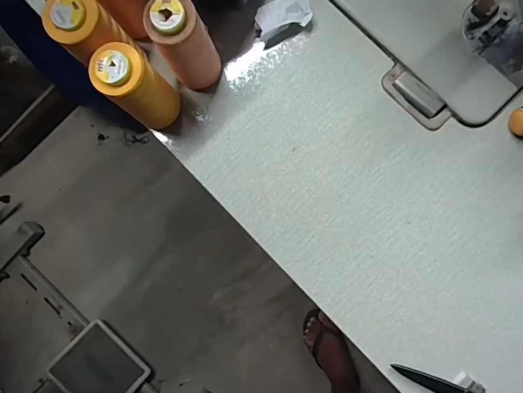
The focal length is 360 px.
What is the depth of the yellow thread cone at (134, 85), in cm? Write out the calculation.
Edges: (95, 51), (177, 118)
Actual size: about 10.2 cm
Size in the image = sqrt((177 - 95)^2 + (118 - 51)^2) = 106 px
Distance from the camera = focal length * actual size / size in the image = 360 * 10.2 / 106 = 34.6 cm
